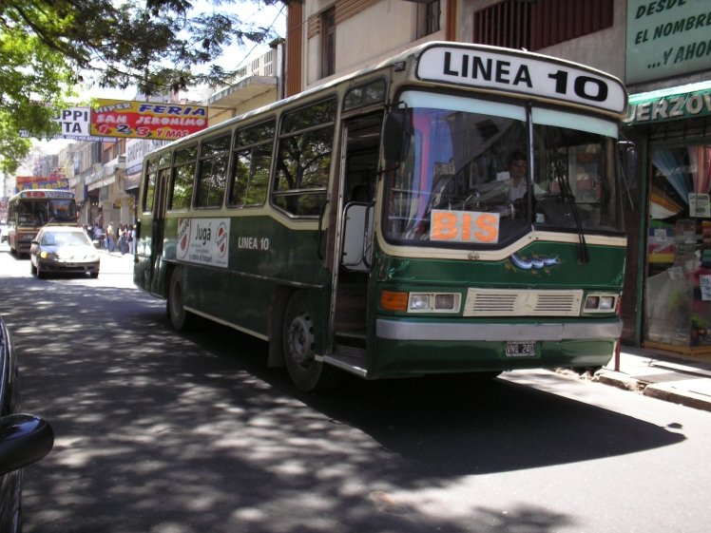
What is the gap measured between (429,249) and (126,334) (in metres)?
6.61

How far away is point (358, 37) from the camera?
56.2 feet

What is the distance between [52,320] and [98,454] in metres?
7.56

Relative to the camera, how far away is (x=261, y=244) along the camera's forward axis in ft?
25.4

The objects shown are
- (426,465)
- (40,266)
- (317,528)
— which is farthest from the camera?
(40,266)

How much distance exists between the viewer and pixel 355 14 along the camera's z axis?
56.6 ft

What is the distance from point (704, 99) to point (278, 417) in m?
6.12

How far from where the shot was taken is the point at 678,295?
9703mm

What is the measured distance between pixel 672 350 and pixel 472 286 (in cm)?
557

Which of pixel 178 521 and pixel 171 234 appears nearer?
pixel 178 521

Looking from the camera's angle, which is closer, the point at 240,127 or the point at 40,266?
the point at 240,127

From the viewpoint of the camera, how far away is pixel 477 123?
555cm

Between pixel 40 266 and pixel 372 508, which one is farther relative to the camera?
pixel 40 266

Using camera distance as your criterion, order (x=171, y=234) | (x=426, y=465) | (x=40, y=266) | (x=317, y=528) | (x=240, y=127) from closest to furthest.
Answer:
(x=317, y=528)
(x=426, y=465)
(x=240, y=127)
(x=171, y=234)
(x=40, y=266)

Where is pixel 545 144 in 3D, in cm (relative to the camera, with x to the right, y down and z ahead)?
(159, -102, 579)

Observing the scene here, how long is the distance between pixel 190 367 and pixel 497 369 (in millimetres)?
3999

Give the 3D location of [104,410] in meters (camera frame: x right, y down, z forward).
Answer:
(-2.22, 1.28, 6.10)

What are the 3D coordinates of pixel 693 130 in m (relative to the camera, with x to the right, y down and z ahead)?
(4.47, -1.80, 9.13)

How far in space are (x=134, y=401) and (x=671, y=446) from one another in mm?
4676

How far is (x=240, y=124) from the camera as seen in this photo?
863cm

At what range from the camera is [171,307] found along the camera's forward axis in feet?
37.0

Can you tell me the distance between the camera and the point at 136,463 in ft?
15.6

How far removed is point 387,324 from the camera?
17.4ft
